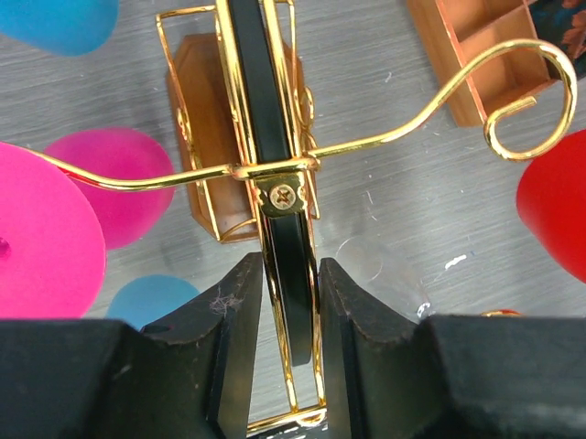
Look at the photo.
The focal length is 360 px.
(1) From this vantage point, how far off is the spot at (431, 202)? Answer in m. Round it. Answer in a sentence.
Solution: The z-distance from the camera to the spot at (431, 202) is 0.44 meters.
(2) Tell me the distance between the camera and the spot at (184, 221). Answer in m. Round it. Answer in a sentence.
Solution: The z-distance from the camera to the spot at (184, 221) is 0.40 meters.
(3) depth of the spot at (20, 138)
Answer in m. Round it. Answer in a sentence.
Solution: From the lens, the spot at (20, 138) is about 0.35 meters away.
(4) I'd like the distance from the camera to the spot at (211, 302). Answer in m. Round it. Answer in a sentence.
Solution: Looking through the camera, the spot at (211, 302) is about 0.09 meters away.
